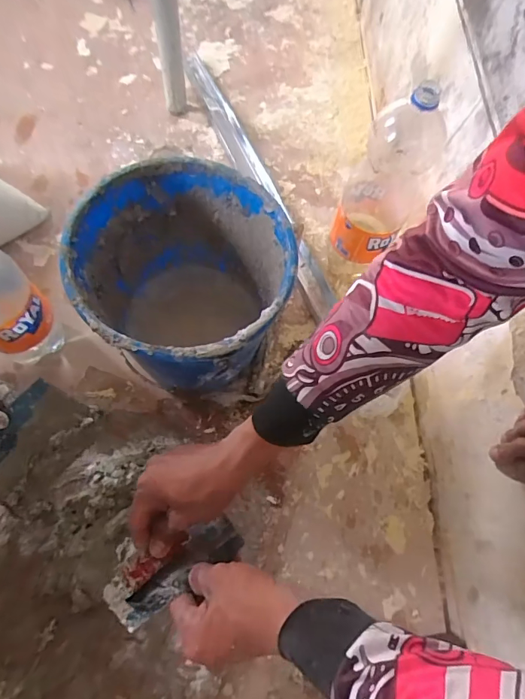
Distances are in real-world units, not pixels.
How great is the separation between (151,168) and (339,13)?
89.0 cm

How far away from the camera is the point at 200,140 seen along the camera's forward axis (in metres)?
0.86

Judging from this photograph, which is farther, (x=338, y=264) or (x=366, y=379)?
(x=338, y=264)

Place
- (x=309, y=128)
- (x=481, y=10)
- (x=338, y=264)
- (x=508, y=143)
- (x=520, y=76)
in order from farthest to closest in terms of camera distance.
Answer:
(x=309, y=128) → (x=338, y=264) → (x=481, y=10) → (x=520, y=76) → (x=508, y=143)

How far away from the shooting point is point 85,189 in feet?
2.67

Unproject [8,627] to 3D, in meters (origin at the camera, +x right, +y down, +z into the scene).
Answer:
(-0.323, 0.354, 0.541)

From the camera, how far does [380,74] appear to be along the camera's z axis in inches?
35.44

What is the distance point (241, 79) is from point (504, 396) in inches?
33.37

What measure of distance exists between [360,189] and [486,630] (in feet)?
2.00

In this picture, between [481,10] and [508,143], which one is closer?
[508,143]

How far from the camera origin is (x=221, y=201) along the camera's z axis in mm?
570

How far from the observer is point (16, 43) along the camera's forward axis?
37.02 inches

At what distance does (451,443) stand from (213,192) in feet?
1.56

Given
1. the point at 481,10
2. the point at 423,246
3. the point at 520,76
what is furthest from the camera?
the point at 481,10

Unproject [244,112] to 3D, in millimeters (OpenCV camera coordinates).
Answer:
(-38, -508, 911)

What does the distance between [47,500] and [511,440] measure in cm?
59.4

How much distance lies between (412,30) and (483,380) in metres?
0.66

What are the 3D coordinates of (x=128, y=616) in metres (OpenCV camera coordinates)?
(-0.122, 0.242, 0.386)

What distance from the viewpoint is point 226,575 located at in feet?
1.13

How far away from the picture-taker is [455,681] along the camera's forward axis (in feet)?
0.83

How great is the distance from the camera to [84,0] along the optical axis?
1013 mm

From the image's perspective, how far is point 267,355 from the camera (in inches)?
26.36
